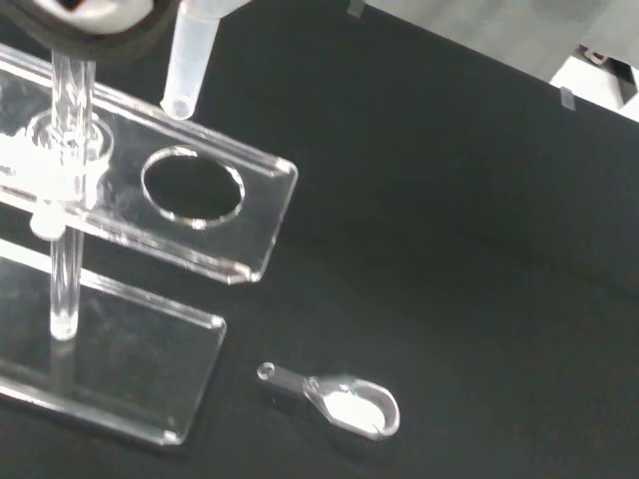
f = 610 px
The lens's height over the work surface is 16 in.
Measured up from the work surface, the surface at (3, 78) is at 7 in.
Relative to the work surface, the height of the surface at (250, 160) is 7 in.
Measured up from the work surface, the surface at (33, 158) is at 7 in.
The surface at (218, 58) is 0 in above the work surface.
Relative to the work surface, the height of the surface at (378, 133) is 0 in.
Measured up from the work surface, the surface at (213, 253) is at 7 in.
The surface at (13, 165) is 7 in above the work surface.
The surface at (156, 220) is 7 in above the work surface.
